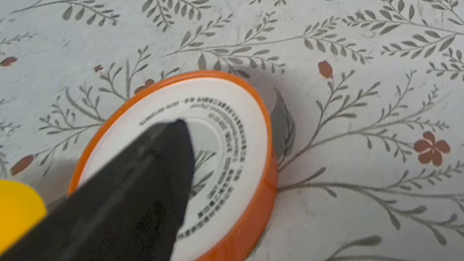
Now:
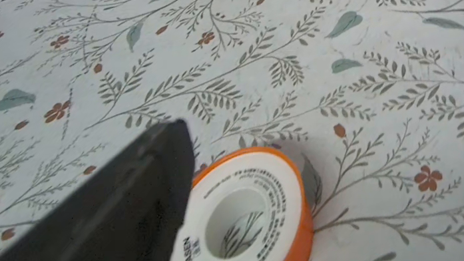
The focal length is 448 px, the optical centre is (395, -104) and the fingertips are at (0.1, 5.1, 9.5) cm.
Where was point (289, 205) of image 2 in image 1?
[250, 153]
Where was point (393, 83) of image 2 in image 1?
[397, 24]
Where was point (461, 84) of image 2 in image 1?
out of view
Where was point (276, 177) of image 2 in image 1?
[238, 114]
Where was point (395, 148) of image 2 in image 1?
[392, 103]
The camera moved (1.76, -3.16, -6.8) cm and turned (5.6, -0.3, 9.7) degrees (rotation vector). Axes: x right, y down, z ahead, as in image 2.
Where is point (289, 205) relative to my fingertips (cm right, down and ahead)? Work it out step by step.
In image 1: (250, 153)
Lens distortion: small, but non-square pixels can throw off triangulation
Depth by eye: about 23.5 cm
Right of the camera: about -5.6 cm
Down from the camera: about 15.2 cm
From the fingertips = (right, down, depth) - fingertips = (-5.6, 15.2, 23.5) - (0.1, 5.1, 9.5) = (-5.7, 10.1, 14.0) cm
Between the fingers? no
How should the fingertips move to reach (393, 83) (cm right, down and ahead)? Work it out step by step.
In image 1: (397, 24)
Lens distortion: small
Without the rotation = (397, 24) rotated by (-5.6, 0.3, -9.7) degrees = (425, 70)
Disparity in x = 425 - 393 = 32 px
Pixels from centre = 425 - 395 = 30 px
Depth = (focal length * move right - pixels from centre * move ahead) / disparity = (448 * 1.76 - 30 * (-6.8)) / 32 = (788.48 - (-204)) / 32 = 992.48 / 32 = 31.0 cm
Right of the camera: about -0.2 cm
Down from the camera: about 12.1 cm
From the fingertips = (right, down, depth) - fingertips = (-0.2, 12.1, 31.0) - (0.1, 5.1, 9.5) = (-0.3, 7.0, 21.5) cm
Between the fingers? no
